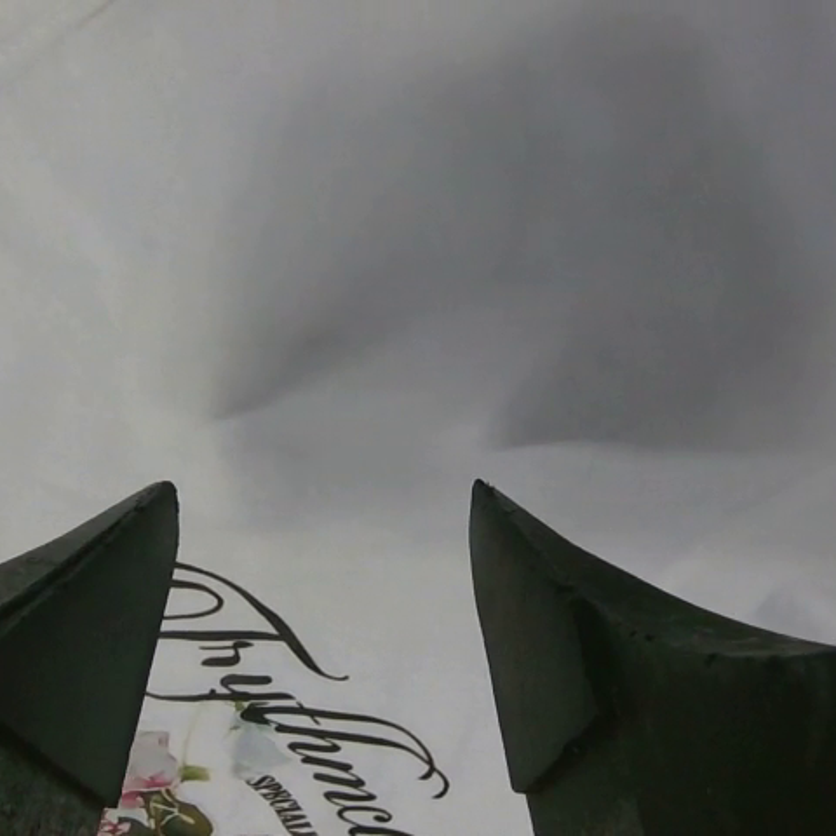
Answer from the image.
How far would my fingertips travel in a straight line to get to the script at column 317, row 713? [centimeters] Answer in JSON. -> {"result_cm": 10.3}
